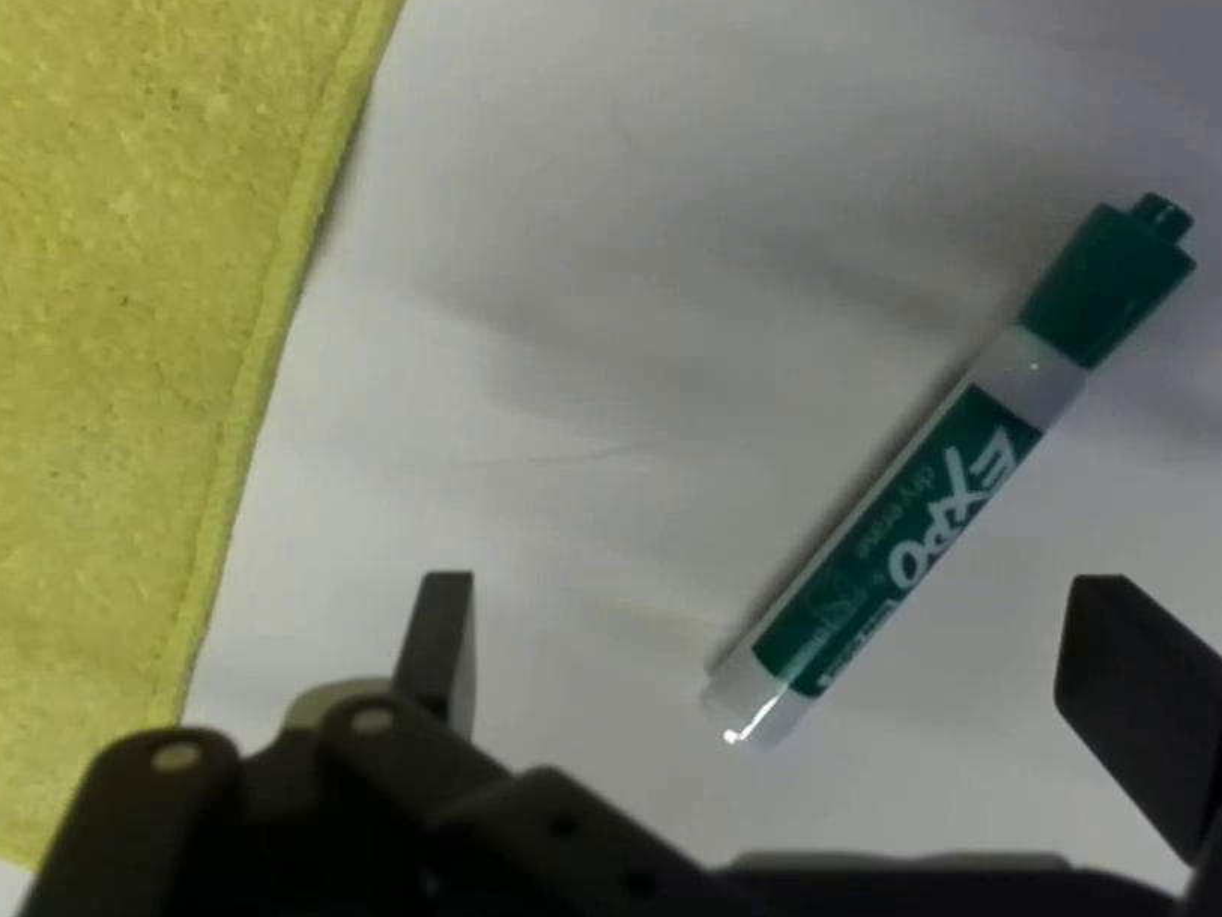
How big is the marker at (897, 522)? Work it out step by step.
True size ≈ 12.6 cm
Endpoints: (722, 724), (1175, 203)
Size in the image = √((1175 − 722)² + (724 − 203)²) = 690 px
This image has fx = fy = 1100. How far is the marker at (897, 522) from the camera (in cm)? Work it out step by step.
Distance = focal length × true size / size in the image = 1100 × 12.6 / 690 = 20.1 cm
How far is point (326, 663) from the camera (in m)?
0.229
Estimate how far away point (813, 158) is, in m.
0.188
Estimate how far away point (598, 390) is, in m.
0.205
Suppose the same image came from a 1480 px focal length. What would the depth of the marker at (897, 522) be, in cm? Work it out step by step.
Distance = focal length × true size / size in the image = 1480 × 12.6 / 690 = 27.0 cm
